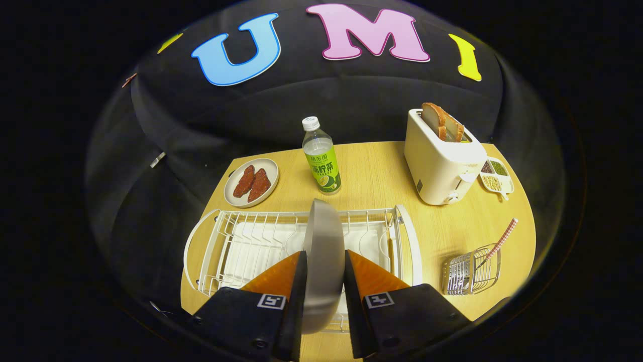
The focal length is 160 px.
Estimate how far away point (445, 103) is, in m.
0.411
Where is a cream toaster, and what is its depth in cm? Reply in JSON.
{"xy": [442, 160], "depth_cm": 22.7}
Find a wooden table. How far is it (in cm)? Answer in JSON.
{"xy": [382, 171], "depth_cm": 42.6}
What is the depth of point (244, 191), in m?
0.455
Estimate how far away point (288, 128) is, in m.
0.548
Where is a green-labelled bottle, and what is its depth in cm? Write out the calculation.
Location: (322, 159)
Edges: (307, 160), (334, 149)
Size in the image = √((334 - 307)² + (160 - 149)²) = 29 px
Real size ≈ 5.7 cm
Depth = focal length × real size / size in the image = 160 × 5.7 / 29 = 31.4 cm
